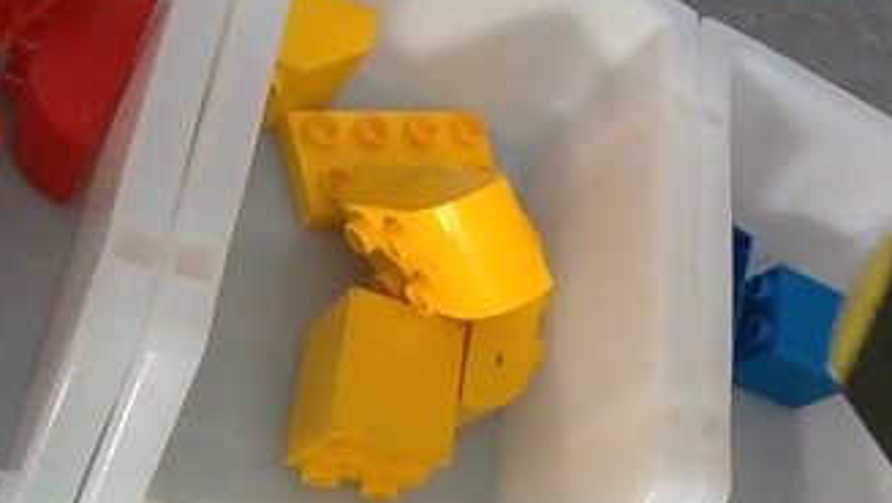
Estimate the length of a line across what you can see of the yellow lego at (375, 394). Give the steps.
True size ≈ 4.1 cm
Edge pixels: (297, 380), (455, 410)
Apparent size = √((455 − 297)² + (410 − 380)²) = 161 px
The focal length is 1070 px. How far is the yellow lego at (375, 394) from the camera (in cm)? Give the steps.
Distance from the camera = focal length × true size ÷ apparent size = 1070 × 4.1 ÷ 161 = 27.2 cm
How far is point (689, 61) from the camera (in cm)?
29.3
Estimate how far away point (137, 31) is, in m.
0.251
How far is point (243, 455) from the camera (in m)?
0.265
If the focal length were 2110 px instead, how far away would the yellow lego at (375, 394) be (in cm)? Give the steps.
Distance from the camera = focal length × true size ÷ apparent size = 2110 × 4.1 ÷ 161 = 53.7 cm
